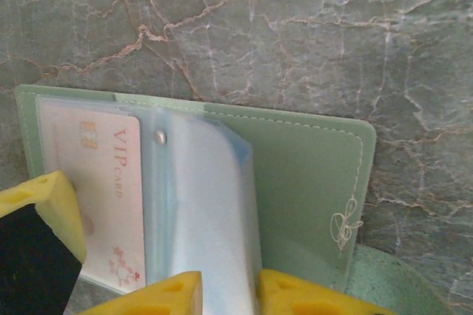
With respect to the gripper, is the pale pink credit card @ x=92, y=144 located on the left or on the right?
Horizontally, the pale pink credit card @ x=92, y=144 is offset from the gripper to the left.

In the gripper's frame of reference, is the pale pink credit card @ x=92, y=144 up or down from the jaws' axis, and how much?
Measured in the wrist cam image, the pale pink credit card @ x=92, y=144's vertical distance from the end effector's aim line is 23 millimetres up.

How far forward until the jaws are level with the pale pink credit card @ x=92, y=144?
The axial distance from the jaws to the pale pink credit card @ x=92, y=144 is 58 millimetres.

